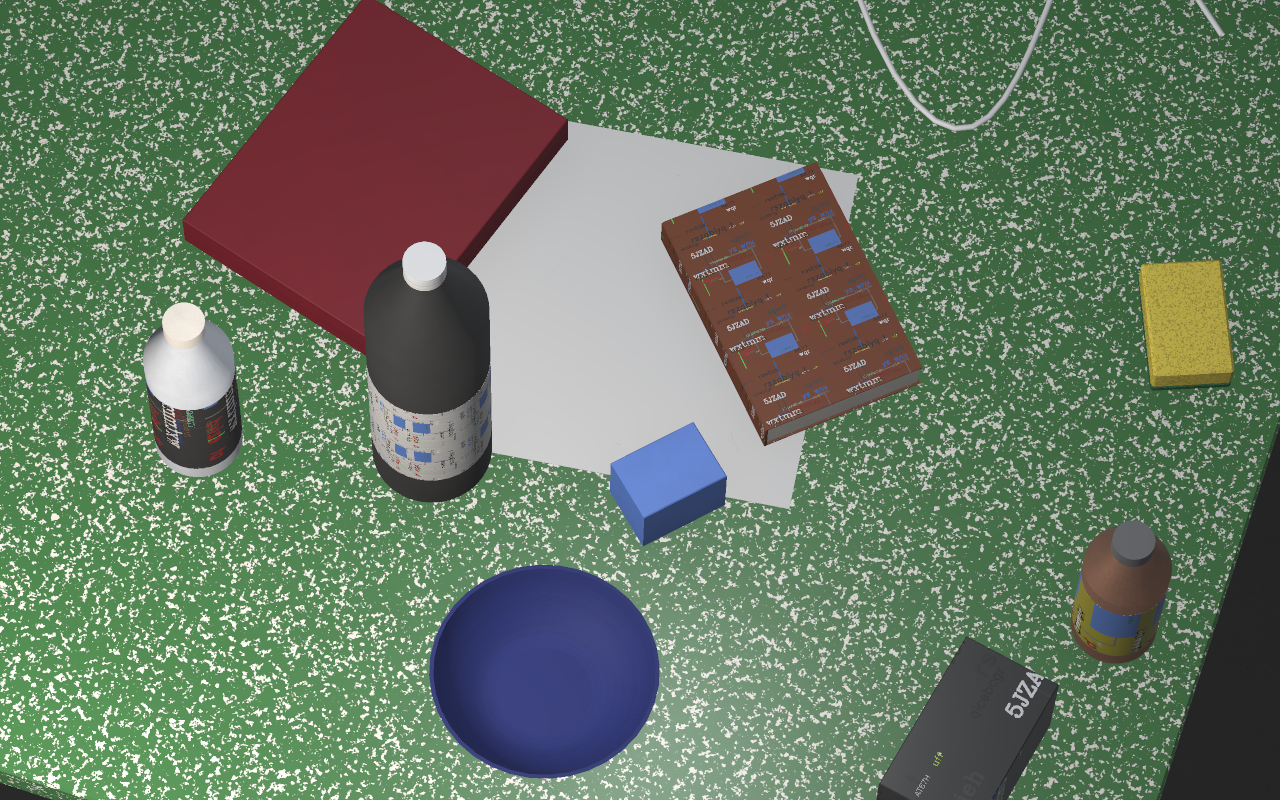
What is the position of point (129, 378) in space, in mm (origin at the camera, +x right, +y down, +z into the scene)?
(-376, -16, 4165)

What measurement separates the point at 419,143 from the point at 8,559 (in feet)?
1.439

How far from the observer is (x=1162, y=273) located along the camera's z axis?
4.183 metres

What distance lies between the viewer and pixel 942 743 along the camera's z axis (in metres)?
3.969

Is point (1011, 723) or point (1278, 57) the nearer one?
point (1011, 723)

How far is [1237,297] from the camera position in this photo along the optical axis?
420.7 cm

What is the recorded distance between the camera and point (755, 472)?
4.141 meters

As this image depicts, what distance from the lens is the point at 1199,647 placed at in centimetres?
408.9

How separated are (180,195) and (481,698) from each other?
1.528 feet

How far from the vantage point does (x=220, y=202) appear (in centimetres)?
418.7

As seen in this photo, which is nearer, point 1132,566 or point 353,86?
point 1132,566

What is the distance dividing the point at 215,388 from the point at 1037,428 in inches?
24.13

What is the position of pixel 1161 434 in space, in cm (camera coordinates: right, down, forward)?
(38.4, 2.5, 415.9)

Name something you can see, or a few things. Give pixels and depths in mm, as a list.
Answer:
- bottle [193,393]: 4005 mm

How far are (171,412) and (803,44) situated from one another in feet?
1.950

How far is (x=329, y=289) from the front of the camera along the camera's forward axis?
13.644 feet

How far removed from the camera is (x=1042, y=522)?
4.128m
